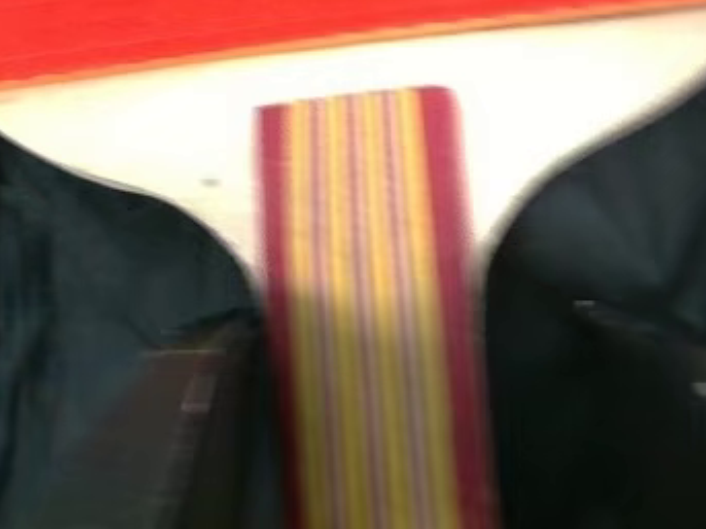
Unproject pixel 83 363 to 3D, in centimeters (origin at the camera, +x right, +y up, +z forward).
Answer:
(-4.1, -1.5, 12.2)

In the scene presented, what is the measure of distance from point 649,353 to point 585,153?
0.117 feet

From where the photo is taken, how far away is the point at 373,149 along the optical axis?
104 millimetres

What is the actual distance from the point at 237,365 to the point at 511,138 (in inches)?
1.75

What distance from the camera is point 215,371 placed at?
0.273ft

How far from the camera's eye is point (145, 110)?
0.355 feet

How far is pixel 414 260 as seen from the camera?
0.325ft

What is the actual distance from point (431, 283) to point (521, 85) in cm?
2.8

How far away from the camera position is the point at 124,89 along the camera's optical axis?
0.356 ft

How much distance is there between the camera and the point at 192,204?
10.5cm

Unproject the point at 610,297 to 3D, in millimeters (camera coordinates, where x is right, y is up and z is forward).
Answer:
(34, -4, 109)

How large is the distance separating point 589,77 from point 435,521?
0.06 m

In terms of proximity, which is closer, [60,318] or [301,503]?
[301,503]

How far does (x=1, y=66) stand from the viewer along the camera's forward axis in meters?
0.11

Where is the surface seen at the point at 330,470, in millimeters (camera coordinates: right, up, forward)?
(-3, -24, 95)

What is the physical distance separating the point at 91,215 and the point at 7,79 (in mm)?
24

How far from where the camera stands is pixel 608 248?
0.368 feet

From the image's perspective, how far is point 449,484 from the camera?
9.3cm

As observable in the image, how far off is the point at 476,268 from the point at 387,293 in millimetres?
11
